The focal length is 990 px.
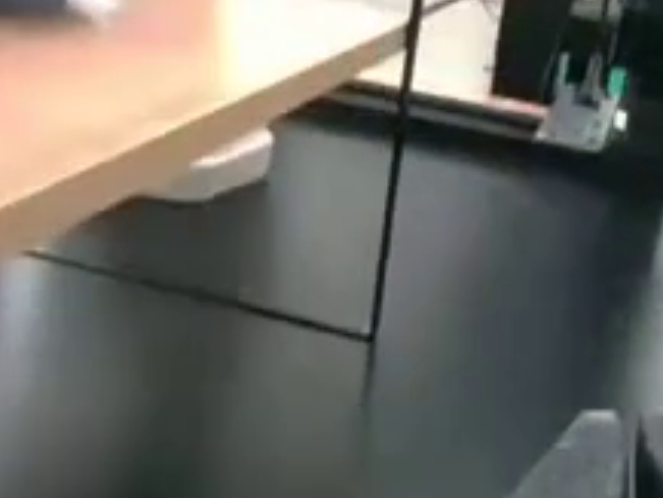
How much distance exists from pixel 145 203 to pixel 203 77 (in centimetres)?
30.6

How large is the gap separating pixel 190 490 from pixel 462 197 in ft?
1.116

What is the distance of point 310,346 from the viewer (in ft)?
1.518

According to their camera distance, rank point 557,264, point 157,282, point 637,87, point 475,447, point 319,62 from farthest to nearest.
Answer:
point 637,87
point 557,264
point 157,282
point 475,447
point 319,62

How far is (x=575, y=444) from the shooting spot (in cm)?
9.2

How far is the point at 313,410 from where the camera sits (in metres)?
0.416

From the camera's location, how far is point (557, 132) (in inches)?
29.32

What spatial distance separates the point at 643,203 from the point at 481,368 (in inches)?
11.16

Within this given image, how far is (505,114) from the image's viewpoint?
78.9 cm

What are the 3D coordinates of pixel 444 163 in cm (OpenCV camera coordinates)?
(8.2, -6.1, 70.8)

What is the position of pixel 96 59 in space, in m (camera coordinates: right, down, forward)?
(-0.063, -0.053, 0.299)

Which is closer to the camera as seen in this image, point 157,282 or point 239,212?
point 157,282

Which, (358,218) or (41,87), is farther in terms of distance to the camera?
(358,218)

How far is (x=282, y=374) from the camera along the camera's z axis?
0.439 meters

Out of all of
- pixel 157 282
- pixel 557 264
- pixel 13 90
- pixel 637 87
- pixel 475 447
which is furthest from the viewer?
pixel 637 87

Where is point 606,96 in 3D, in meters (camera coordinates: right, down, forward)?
(0.227, -0.127, 0.797)

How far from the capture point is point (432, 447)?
39.6cm

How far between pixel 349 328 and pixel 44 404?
13.9cm

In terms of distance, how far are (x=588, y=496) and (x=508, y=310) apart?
1.437 feet

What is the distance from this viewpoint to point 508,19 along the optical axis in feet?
3.755

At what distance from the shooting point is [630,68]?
26.78 inches

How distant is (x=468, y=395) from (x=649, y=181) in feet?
1.167

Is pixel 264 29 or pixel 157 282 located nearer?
pixel 264 29
